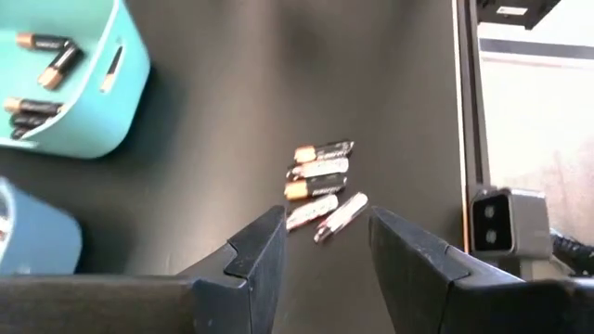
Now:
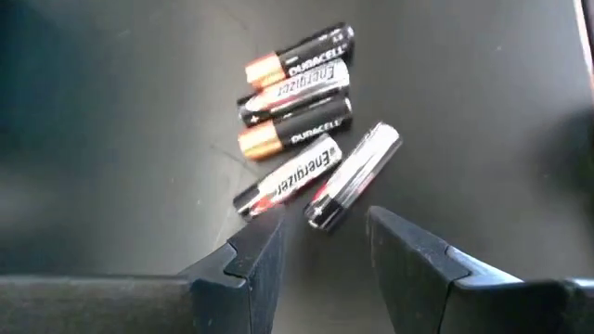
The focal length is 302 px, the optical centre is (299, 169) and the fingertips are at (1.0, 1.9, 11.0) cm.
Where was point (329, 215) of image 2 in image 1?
[325, 233]
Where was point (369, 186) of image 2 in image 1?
[348, 224]
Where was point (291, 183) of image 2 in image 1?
[309, 215]
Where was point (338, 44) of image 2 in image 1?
[345, 149]
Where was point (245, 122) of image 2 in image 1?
[290, 178]
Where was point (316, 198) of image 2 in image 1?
[319, 225]
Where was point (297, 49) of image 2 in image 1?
[324, 147]
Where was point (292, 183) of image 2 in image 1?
[309, 215]
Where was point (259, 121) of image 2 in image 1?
[298, 179]
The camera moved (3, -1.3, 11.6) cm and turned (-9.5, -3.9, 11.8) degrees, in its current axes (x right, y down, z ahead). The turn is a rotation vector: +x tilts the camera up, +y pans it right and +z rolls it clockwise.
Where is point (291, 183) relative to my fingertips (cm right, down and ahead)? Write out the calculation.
Same point in image 1: (309, 215)
Lens distortion: small
Corrected for the turn = (309, 215) rotated by (9.5, 3.9, -11.8) degrees = (333, 160)
Shift in x = 333 - 291 = 42 px
Pixels from centre = 333 - 299 = 34 px
Depth = (focal length × move right - pixels from centre × move ahead) / shift = (302 × 3 - 34 × 11.6) / 42 = (906 - 394.4) / 42 = 511.6 / 42 = 12.2 cm
Right of the camera = (x - centre x) × depth / focal length = (291 - 299) × 12.2 / 302 = -0.3 cm
Down from the camera = (y - centre y) × depth / focal length = (183 - 169) × 12.2 / 302 = 0.6 cm
From the fingertips = (right, down, depth) - fingertips = (-0.3, 0.6, 12.2) - (1.0, 1.9, 11.0) = (-1.3, -1.3, 1.2) cm
Between the fingers? no
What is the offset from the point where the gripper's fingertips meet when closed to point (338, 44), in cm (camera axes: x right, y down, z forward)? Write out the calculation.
Same point in image 1: (345, 149)
Lens distortion: small
Corrected for the turn = (345, 149) rotated by (9.5, 3.9, -11.8) degrees = (357, 86)
Shift in y = 86 - 44 = 42 px
Pixels from centre = 86 - 169 = -83 px
Depth = (focal length × move down - pixels from centre × move ahead) / shift = (302 × (-1.3) - (-83) × 11.6) / 42 = (-392.6 - (-962.8)) / 42 = 570.2 / 42 = 13.6 cm
Right of the camera = (x - centre x) × depth / focal length = (338 - 299) × 13.6 / 302 = 1.8 cm
Down from the camera = (y - centre y) × depth / focal length = (44 - 169) × 13.6 / 302 = -5.6 cm
From the fingertips = (right, down, depth) - fingertips = (1.8, -5.6, 13.6) - (1.0, 1.9, 11.0) = (0.8, -7.5, 2.6) cm
Between the fingers? no
